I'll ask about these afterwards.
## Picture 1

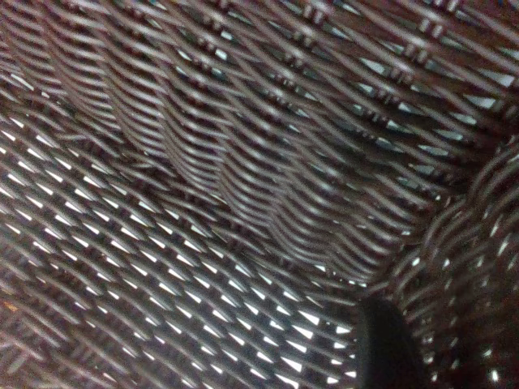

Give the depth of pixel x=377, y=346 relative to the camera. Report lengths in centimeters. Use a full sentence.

In this image, the depth of pixel x=377, y=346 is roughly 10.0 cm.

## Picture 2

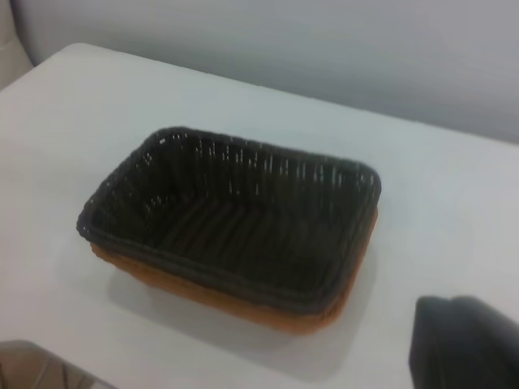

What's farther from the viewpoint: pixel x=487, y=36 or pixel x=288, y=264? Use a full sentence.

Given pixel x=487, y=36 and pixel x=288, y=264, the farther one from the lens is pixel x=487, y=36.

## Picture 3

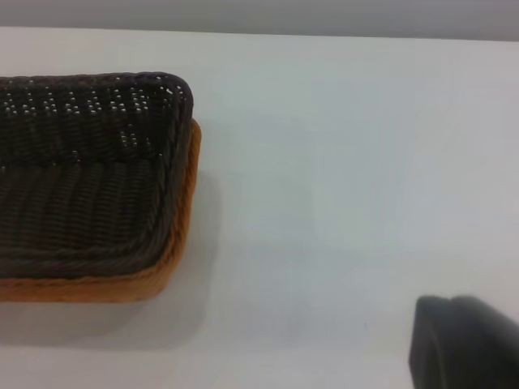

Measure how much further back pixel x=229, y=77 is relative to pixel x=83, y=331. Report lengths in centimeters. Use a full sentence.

The distance from the camera to pixel x=229, y=77 minus the distance to pixel x=83, y=331 comes out to 20.1 cm.

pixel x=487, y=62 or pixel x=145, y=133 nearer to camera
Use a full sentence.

Pixel x=487, y=62 and pixel x=145, y=133 differ in depth, and the closer of them is pixel x=145, y=133.

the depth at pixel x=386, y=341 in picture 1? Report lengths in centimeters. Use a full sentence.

The camera depth at pixel x=386, y=341 in picture 1 is 10.1 cm.

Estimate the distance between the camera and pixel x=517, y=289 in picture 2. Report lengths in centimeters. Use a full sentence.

The camera is separated from pixel x=517, y=289 in picture 2 by 57.1 cm.

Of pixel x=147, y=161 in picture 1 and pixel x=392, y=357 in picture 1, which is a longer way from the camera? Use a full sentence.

Depth comparison of pixel x=147, y=161 in picture 1 and pixel x=392, y=357 in picture 1: the farther is pixel x=147, y=161 in picture 1.

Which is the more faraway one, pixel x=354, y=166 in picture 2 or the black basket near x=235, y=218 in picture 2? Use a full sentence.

Checking pixel x=354, y=166 in picture 2 against the black basket near x=235, y=218 in picture 2, the farther from the camera turns out to be the black basket near x=235, y=218 in picture 2.

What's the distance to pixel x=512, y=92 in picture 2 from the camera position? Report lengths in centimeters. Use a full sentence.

Relative to the camera, pixel x=512, y=92 in picture 2 sits at a depth of 73.6 cm.

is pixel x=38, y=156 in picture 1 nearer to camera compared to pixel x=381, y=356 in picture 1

No

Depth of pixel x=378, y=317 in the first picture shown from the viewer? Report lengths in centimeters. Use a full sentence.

Pixel x=378, y=317 in the first picture shown appears at a camera distance of 11.3 cm.

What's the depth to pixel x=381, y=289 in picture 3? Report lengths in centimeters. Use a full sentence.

Relative to the camera, pixel x=381, y=289 in picture 3 sits at a depth of 45.4 cm.

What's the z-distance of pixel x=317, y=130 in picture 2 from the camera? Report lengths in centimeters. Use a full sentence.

Along the camera's viewing axis, pixel x=317, y=130 in picture 2 is 78.7 cm out.

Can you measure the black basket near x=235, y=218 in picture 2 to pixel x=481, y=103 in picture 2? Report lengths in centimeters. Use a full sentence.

The 3D distance between the black basket near x=235, y=218 in picture 2 and pixel x=481, y=103 in picture 2 comes to 43.0 cm.

